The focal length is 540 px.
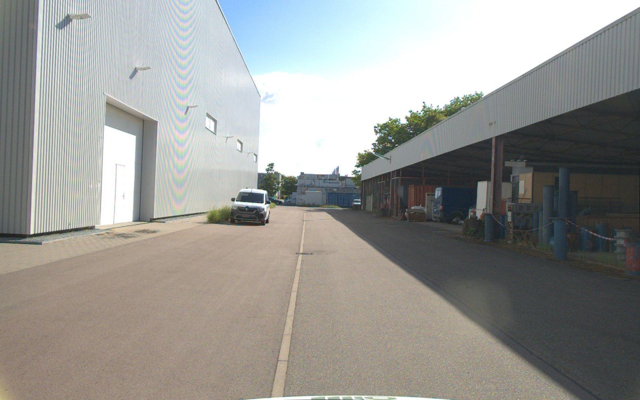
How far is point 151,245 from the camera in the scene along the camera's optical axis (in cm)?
1469

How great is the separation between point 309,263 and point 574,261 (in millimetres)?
6692

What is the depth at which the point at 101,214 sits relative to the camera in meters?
18.2

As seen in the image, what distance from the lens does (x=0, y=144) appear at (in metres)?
13.6

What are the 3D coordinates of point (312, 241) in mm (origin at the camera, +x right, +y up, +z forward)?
(-484, -1574, 19874)

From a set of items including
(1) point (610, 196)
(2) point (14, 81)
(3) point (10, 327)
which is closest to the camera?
(3) point (10, 327)

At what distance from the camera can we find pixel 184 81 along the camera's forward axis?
1153 inches

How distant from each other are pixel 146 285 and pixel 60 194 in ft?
26.4

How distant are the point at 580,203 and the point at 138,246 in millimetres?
15627

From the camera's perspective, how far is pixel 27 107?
13.6 m

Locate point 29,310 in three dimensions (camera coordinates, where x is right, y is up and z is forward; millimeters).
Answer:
(-3520, -1293, 6394)

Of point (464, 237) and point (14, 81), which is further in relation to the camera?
point (464, 237)

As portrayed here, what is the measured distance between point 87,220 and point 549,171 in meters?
17.8

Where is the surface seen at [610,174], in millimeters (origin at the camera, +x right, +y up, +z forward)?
(11934, 882, 22495)

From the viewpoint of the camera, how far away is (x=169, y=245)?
15.1m

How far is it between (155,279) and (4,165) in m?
7.16

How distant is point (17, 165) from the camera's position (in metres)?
13.6

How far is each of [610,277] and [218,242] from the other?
433 inches

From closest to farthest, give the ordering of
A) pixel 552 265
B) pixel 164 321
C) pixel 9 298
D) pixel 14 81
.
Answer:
pixel 164 321
pixel 9 298
pixel 552 265
pixel 14 81

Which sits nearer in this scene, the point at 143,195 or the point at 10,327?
the point at 10,327

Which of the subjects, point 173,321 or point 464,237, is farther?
point 464,237

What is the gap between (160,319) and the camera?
637 centimetres

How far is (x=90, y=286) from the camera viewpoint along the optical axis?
816 cm
